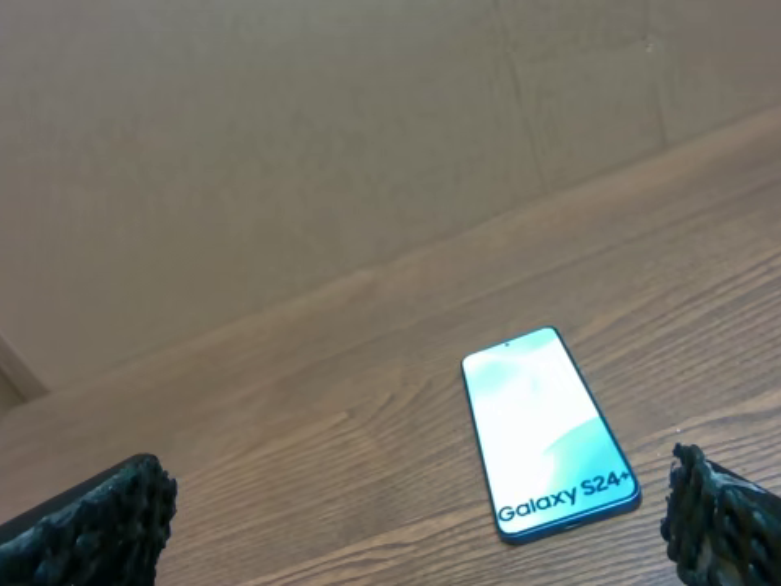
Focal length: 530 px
With 2.3 inches more along my pointing direction, would I still be short of the phone?
Yes.

left or right of the jaws: the phone
right

